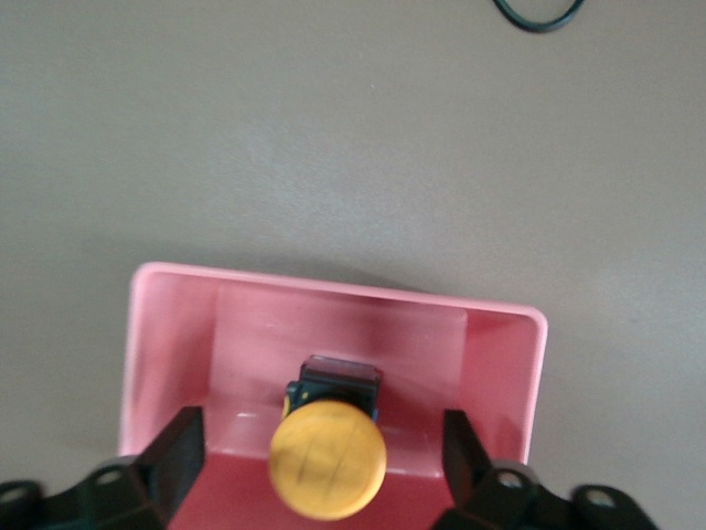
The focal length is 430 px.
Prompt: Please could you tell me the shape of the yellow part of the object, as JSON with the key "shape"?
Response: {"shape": "round"}

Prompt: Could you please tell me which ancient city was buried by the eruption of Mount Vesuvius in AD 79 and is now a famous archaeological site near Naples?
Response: The city was Pompeii.

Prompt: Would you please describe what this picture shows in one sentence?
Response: A pink rectangular bin sits on a plain grey surface with a yellow-topped object inside it, while two black gripper fingers reach in from the bottom edge and part of a dark ring shows at the top.

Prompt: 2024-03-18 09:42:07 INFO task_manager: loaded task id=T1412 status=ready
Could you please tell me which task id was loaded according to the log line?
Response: T1412

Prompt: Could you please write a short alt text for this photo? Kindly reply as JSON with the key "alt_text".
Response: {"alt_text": "A pink bin holding an object with a round yellow top, seen between two black gripper fingers"}

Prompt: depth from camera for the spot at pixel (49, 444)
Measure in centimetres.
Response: 21.8 cm

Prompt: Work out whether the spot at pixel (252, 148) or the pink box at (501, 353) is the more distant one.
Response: The spot at pixel (252, 148)

